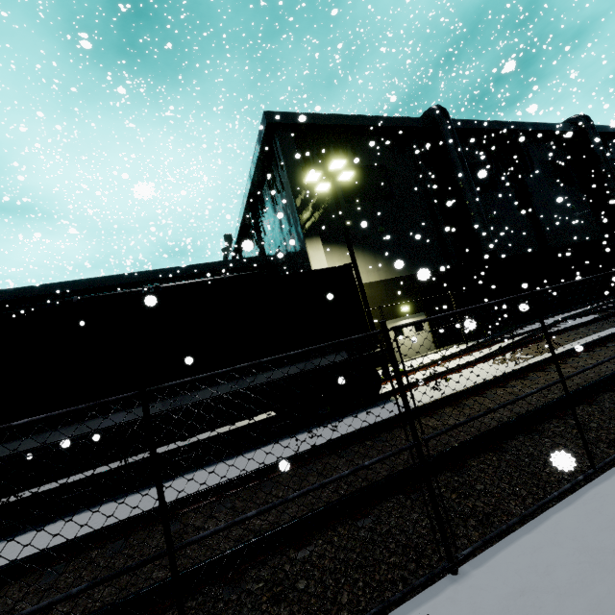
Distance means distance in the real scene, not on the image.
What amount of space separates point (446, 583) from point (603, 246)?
1421 inches

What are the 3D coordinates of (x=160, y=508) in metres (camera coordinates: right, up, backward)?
(-0.96, -1.32, -2.02)

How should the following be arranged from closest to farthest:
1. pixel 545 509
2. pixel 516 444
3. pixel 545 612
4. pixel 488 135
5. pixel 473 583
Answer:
pixel 545 612, pixel 473 583, pixel 545 509, pixel 516 444, pixel 488 135

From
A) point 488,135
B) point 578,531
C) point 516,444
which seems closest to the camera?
point 578,531

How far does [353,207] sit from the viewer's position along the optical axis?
19391mm

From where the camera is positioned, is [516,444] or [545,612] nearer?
[545,612]

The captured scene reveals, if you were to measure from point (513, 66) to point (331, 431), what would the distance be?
7.51 m

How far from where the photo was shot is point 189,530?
4.21m

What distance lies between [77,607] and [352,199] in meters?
20.0

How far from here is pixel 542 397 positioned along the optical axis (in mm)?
5867

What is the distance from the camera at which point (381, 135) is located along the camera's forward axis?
21.4m

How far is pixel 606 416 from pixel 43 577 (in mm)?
7951

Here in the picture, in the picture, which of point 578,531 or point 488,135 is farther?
point 488,135

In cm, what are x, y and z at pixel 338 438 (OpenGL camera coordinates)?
(59, -248, -580)

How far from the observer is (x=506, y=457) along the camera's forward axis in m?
3.97

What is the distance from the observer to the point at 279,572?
2938 mm

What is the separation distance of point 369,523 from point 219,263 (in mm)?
23829

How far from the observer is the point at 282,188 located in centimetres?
2031

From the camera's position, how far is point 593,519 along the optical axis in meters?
2.78

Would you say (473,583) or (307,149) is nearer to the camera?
(473,583)

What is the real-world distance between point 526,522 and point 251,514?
8.76 feet

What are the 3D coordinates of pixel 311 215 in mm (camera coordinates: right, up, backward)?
(249, 5288, -17719)

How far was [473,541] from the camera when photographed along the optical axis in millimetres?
2750
